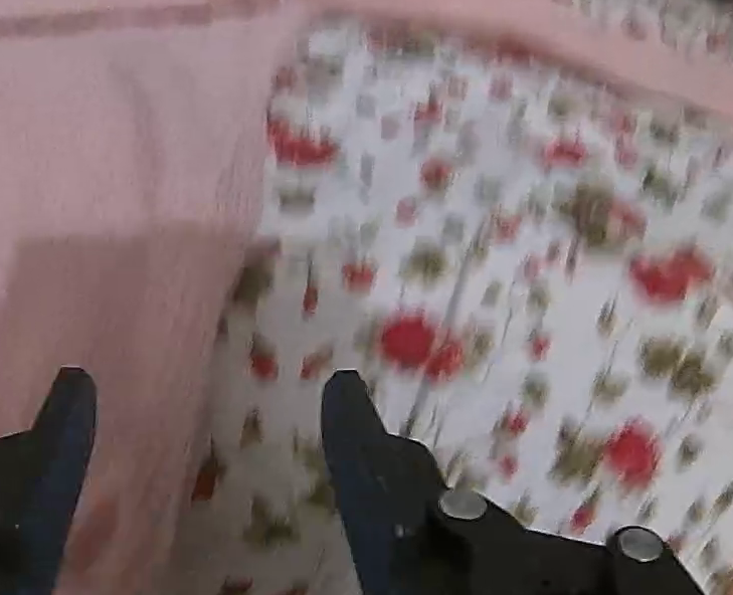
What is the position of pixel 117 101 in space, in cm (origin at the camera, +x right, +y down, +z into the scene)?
(-10.5, -8.4, 24.0)

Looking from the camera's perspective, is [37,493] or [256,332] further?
[256,332]

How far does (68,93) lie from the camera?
241mm

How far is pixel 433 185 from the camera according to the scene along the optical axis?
22.0cm

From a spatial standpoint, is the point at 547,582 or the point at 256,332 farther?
the point at 256,332

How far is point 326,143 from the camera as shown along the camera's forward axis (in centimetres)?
23.5

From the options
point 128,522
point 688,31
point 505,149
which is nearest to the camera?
point 128,522

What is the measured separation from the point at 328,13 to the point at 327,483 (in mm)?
259

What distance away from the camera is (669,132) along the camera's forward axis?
0.274 metres

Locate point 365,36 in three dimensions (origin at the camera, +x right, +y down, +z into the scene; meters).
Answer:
(0.004, -0.132, 0.299)

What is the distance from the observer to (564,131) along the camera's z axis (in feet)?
0.838

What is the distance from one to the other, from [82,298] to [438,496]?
0.138 meters

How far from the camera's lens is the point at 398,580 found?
75 mm

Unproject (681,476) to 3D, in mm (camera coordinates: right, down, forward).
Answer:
(102, 57, 173)

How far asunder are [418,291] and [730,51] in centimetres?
36.9

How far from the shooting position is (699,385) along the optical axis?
0.186 metres

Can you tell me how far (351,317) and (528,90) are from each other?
16.0 centimetres

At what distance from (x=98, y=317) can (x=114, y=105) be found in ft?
0.363

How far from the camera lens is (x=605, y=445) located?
0.174 meters

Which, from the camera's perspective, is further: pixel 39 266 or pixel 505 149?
pixel 505 149

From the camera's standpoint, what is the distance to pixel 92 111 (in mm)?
233

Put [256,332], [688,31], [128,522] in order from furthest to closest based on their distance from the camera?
[688,31], [256,332], [128,522]

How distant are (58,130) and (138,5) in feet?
0.389
